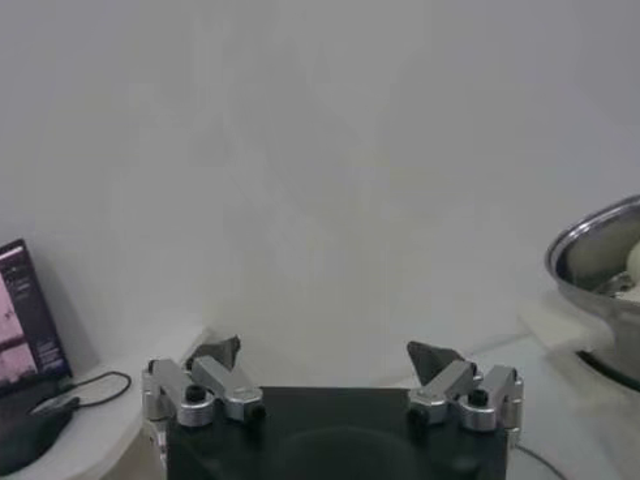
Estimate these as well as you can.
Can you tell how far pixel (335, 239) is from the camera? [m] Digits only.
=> 0.689
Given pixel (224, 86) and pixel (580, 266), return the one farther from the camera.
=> pixel (224, 86)
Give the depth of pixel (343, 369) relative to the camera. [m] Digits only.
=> 0.730
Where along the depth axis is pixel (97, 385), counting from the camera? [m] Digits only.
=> 0.643
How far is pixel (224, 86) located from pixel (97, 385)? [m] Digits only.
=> 0.499
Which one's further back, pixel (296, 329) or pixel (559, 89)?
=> pixel (296, 329)
